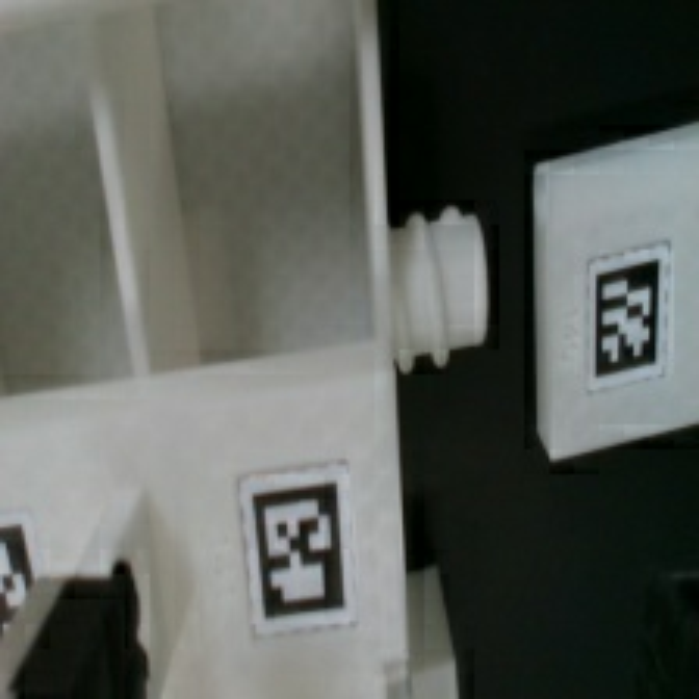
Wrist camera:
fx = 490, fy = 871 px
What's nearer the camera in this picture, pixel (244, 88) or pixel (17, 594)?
pixel (17, 594)
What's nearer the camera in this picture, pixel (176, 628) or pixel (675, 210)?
pixel (176, 628)
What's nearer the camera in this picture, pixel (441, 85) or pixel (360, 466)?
pixel (360, 466)
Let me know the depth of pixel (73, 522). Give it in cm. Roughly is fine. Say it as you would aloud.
eleven centimetres
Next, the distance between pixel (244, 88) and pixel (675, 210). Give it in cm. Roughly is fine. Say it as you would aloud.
thirteen centimetres
